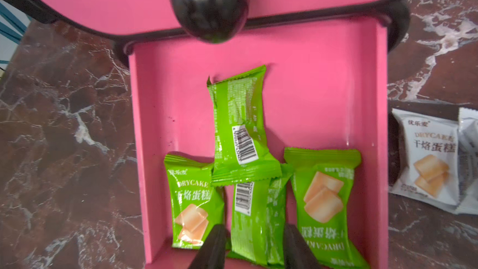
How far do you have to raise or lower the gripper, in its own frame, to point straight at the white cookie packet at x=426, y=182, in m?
Down by 0.02 metres
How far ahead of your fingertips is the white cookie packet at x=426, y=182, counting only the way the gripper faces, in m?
Around 0.06 metres
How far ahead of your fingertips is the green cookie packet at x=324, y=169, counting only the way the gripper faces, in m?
Around 0.05 metres
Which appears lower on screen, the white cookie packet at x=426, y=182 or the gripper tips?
The gripper tips
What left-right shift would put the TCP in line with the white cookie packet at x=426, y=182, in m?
Right by 0.15 metres
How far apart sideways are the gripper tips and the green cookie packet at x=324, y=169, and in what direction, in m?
Right by 0.05 metres
